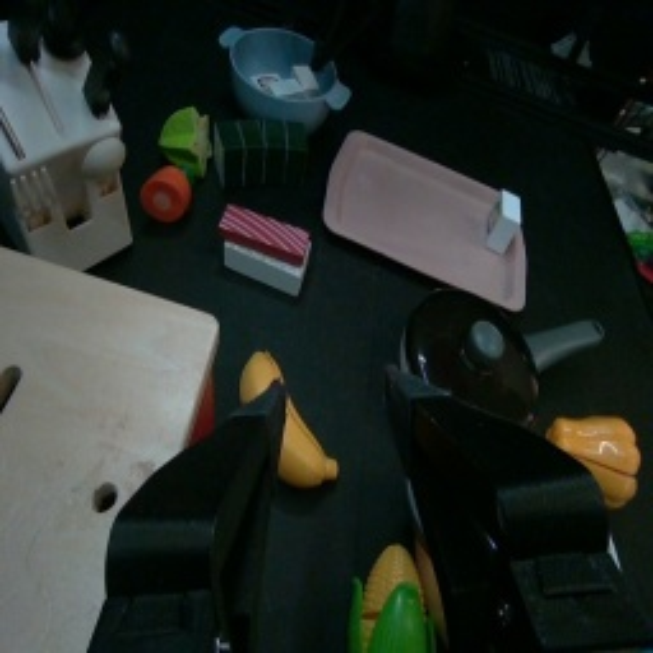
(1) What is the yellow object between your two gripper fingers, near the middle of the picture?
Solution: a toy banana
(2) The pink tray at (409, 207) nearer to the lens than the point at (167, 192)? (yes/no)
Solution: No.
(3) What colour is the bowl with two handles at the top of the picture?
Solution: The bowl is light blue.
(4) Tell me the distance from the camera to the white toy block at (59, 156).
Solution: Approx. 10.1 in.
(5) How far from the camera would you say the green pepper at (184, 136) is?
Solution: Approx. 15.3 in.
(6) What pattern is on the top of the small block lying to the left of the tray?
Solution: diagonal red and white stripes
